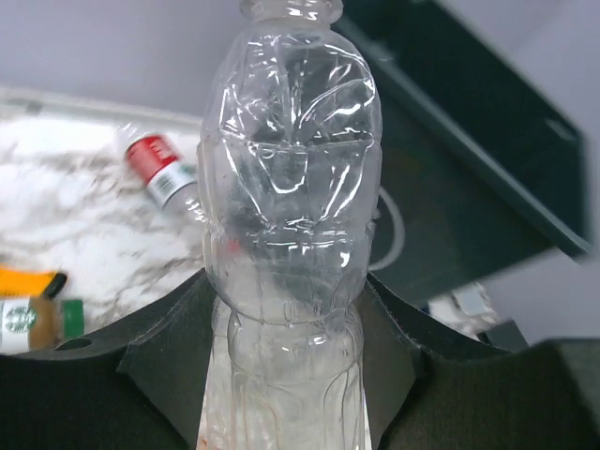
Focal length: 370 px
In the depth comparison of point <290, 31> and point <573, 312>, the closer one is point <290, 31>.
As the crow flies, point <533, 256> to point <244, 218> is 10.9 inches.
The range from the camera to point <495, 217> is 11.5 inches.
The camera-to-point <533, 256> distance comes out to 11.7 inches.
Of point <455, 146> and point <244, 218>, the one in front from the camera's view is point <244, 218>.
